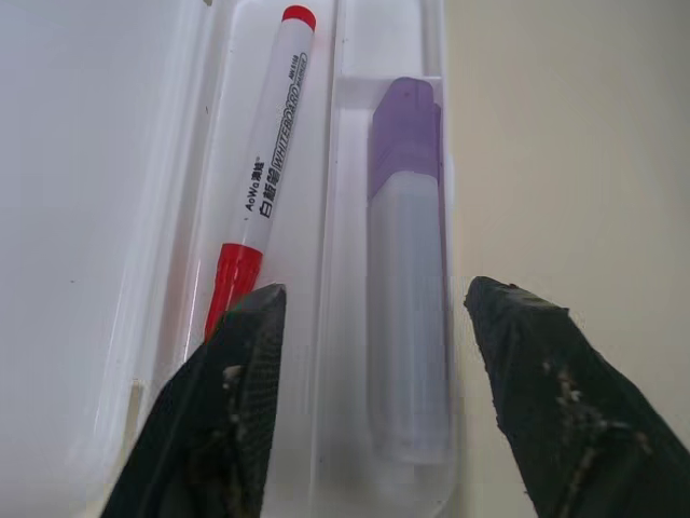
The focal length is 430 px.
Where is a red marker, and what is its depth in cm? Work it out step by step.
Location: (240, 258)
Edge pixels: (243, 169), (282, 179)
Size in the image = √((282 − 243)² + (179 − 169)²) = 40 px
Physical size ≈ 1.3 cm
Depth = focal length × physical size / size in the image = 430 × 1.3 / 40 = 14.0 cm
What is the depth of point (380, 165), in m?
0.14
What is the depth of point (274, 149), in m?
0.15
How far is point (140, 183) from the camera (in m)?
0.15
